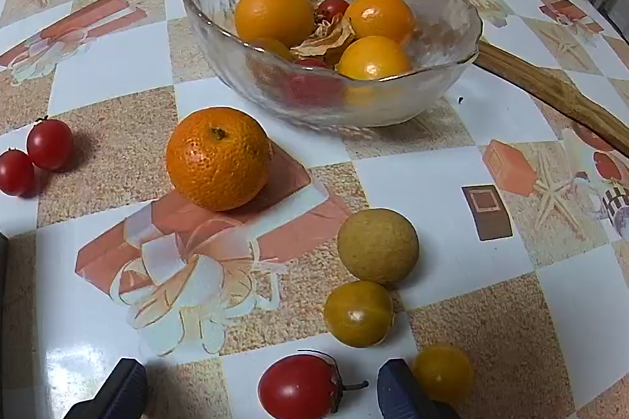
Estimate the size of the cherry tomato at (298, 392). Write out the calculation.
Physical size: about 2.5 cm
Opposite edges: (271, 416), (335, 361)
Apparent size = sqrt((335 - 271)^2 + (416 - 361)^2) = 84 px
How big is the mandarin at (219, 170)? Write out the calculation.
Physical size: about 3.6 cm
Opposite edges: (219, 107), (219, 212)
Apparent size = 212 - 107 = 105 px
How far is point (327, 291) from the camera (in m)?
0.132
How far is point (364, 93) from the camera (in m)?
0.116
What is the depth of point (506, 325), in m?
0.126
